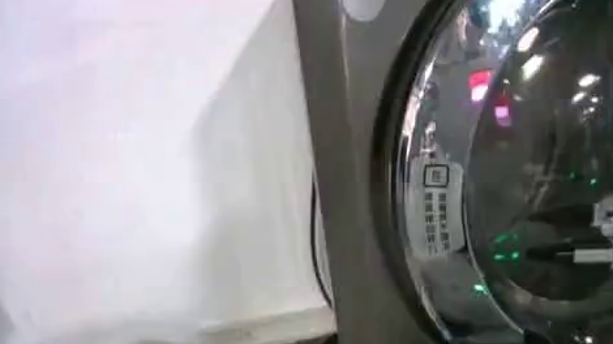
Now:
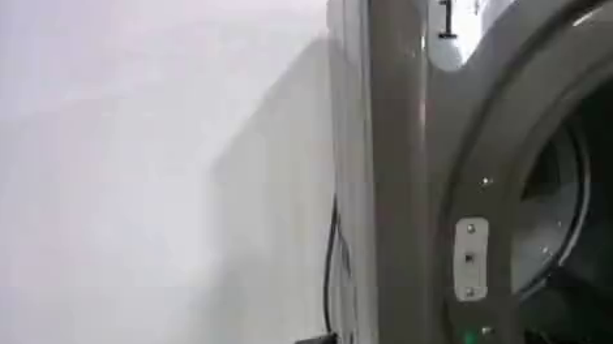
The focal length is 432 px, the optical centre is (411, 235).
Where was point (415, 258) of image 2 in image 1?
[355, 199]
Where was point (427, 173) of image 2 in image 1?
[357, 120]
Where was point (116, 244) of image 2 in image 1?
[110, 210]
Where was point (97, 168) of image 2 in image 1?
[81, 138]
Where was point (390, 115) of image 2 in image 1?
[319, 66]
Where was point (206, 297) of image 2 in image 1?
[202, 256]
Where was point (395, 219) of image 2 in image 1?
[334, 164]
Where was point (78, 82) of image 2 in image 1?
[49, 51]
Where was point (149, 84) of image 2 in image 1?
[120, 49]
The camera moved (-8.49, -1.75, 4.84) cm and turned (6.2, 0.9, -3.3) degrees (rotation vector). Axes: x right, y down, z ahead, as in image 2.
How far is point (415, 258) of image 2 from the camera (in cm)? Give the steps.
Same point in image 1: (355, 199)
Lens distortion: small
Corrected for the turn = (355, 199) rotated by (-6.2, -0.9, 3.3) degrees = (349, 242)
Parallax in x = 349 - 415 = -66 px
Pixels from centre = 349 - 411 = -62 px
Depth = (focal length * move right - pixels from centre * move ahead) / parallax = (432 * (-8.49) - (-62) * 4.84) / (-66) = (-3667.68 - (-300.08)) / (-66) = -3367.6 / (-66) = 51.0 cm
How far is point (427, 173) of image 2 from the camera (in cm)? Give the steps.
Same point in image 1: (357, 120)
Lens distortion: small
Corrected for the turn = (357, 120) rotated by (-6.2, -0.9, 3.3) degrees = (357, 166)
Parallax in x = 357 - 427 = -70 px
Pixels from centre = 357 - 411 = -54 px
Depth = (focal length * move right - pixels from centre * move ahead) / parallax = (432 * (-8.49) - (-54) * 4.84) / (-70) = (-3667.68 - (-261.36)) / (-70) = -3406.32 / (-70) = 48.7 cm
